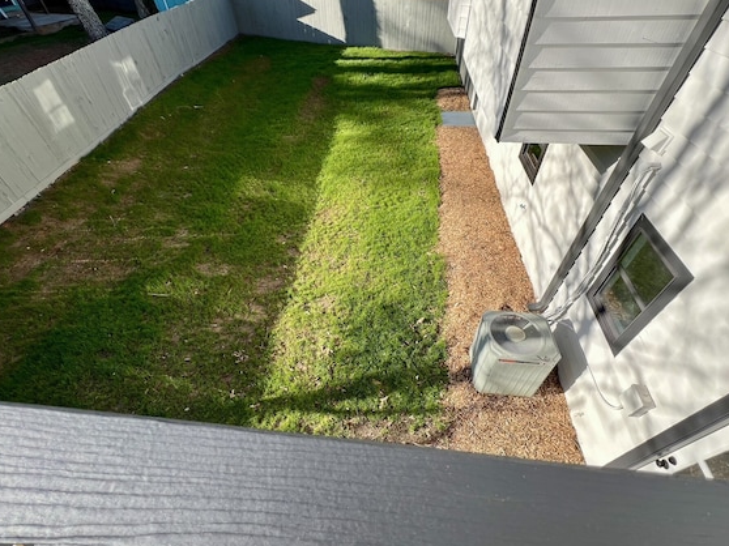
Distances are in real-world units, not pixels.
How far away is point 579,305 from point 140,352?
5676 millimetres

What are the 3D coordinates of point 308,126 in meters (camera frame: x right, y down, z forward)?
(-1.50, -3.97, 9.35)

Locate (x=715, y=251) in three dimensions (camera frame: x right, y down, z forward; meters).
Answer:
(2.50, -0.16, 2.55)

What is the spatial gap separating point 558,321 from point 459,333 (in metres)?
1.27

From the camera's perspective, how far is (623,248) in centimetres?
352

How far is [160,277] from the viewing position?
5.68 metres

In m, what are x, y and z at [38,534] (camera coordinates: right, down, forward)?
(-0.53, 0.42, 0.58)

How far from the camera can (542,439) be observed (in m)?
4.20

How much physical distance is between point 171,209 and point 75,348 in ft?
10.1

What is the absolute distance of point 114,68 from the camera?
26.8ft

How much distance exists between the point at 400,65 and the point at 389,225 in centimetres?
852

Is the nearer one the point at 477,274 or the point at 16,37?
the point at 477,274

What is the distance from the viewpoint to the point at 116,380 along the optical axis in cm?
450

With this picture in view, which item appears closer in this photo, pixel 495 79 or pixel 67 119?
pixel 495 79

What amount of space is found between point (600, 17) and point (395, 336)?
4.01 m

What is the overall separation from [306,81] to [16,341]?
10152mm

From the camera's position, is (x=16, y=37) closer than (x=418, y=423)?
No

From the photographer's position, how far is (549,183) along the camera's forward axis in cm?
506

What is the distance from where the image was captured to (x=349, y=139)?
8913mm

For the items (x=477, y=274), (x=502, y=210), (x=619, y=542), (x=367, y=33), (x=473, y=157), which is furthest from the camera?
(x=367, y=33)

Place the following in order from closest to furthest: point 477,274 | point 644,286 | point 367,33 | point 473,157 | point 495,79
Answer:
1. point 644,286
2. point 495,79
3. point 477,274
4. point 473,157
5. point 367,33

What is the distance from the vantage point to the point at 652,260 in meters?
3.20

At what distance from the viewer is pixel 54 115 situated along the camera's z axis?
679 cm
